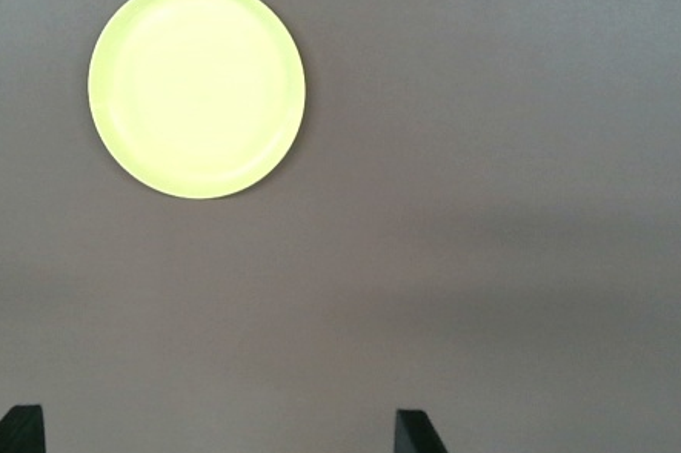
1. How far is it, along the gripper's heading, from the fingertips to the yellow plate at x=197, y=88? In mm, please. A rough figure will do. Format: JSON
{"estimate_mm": 365}
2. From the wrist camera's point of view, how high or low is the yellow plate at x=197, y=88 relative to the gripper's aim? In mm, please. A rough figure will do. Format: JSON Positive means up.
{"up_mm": 122}
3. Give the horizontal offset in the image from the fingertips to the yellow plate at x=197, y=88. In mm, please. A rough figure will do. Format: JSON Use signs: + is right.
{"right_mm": -44}
